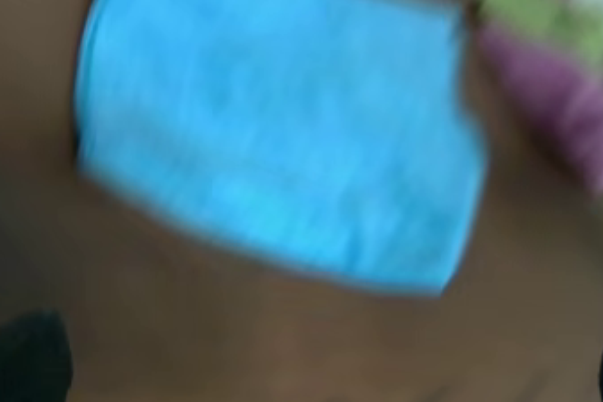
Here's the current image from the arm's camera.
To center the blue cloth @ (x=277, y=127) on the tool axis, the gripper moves 27 mm to the left and 54 mm down.
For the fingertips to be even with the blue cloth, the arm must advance 199 mm.
